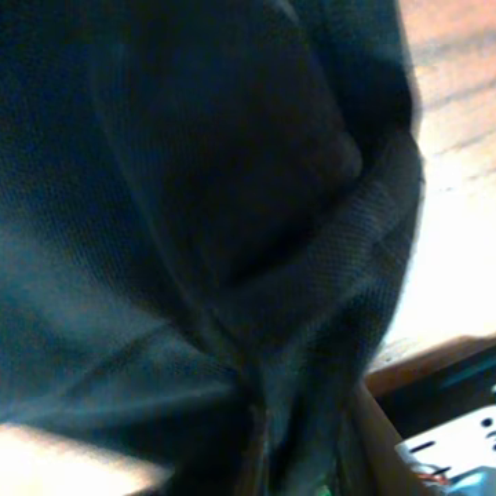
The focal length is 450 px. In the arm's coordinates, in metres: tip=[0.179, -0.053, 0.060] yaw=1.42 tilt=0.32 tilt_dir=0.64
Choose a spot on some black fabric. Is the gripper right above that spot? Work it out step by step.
Black fabric: at (143, 163)
Where the gripper would land: (274, 301)
Gap right in the picture ≈ -0.030 m
Gap up in the picture ≈ 0.027 m
Picture right, in the arm's axes = (cos(yaw), sin(yaw)) = (cos(1.42), sin(1.42)) = (0.150, 0.989)
Picture up, in the arm's axes = (-sin(yaw), cos(yaw)) = (-0.989, 0.150)
Move = gap right * picture right + gap up * picture up = -0.030 * (0.150, 0.989) + 0.027 * (-0.989, 0.150) = (-0.031, -0.026) m
Goal = tip + move = (0.179, -0.053) + (-0.031, -0.026) = (0.148, -0.079) m
Length of the move = sqrt((-0.031)^2 + (-0.026)^2) = 0.040 m
Lined up (within 0.02 m)? 0.040 >= 0.02, so no
